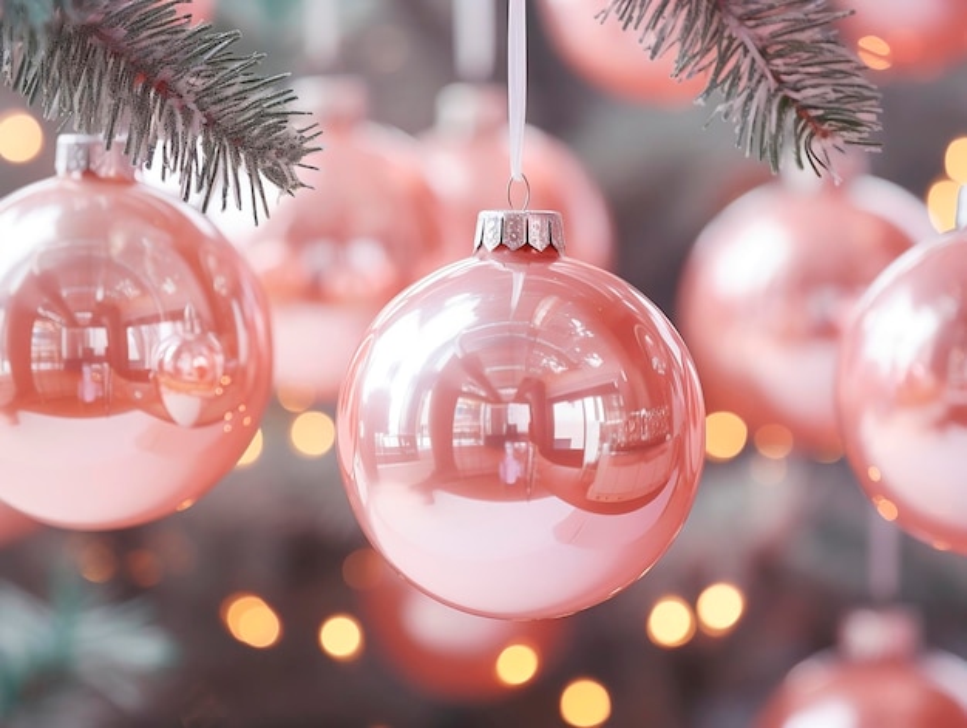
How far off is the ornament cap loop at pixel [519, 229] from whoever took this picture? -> About 43.3 cm.
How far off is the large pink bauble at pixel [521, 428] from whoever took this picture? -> About 40.4 cm.
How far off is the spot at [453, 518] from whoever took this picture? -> About 40.8 cm.
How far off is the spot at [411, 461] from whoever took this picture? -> About 40.9 cm.
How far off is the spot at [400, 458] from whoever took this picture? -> About 41.0 cm.
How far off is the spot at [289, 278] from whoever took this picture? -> About 57.2 cm.
